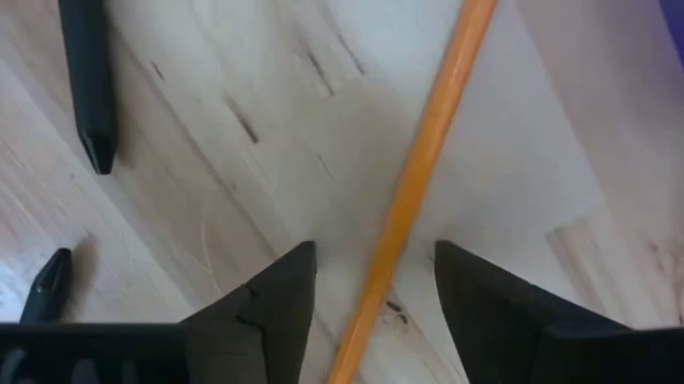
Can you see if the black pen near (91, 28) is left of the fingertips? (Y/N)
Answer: Y
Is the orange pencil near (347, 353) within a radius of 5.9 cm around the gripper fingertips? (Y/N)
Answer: Y
